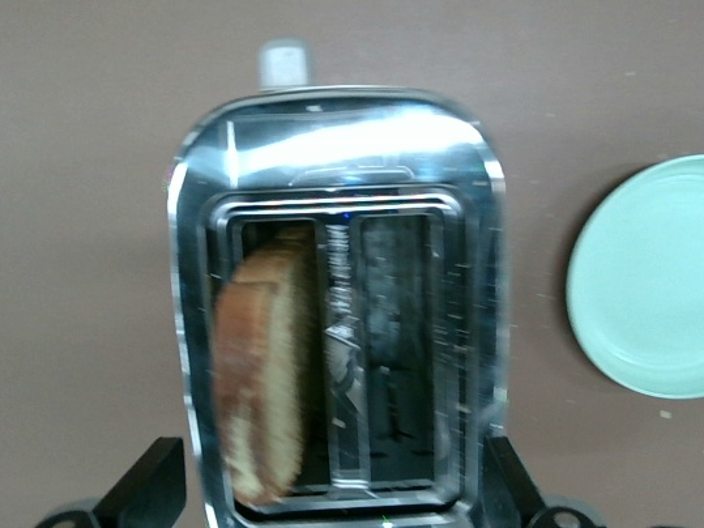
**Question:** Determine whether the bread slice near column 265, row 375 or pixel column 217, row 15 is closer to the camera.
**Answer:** The bread slice near column 265, row 375

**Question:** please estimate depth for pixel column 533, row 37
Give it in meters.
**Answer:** About 0.375 m

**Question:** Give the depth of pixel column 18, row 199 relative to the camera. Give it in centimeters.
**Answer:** About 40.1 cm

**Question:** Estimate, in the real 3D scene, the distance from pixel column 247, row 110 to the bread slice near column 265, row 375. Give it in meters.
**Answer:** About 0.110 m

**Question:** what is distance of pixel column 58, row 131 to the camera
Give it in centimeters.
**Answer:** About 39.0 cm

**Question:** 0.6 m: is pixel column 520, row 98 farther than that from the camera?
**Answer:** No

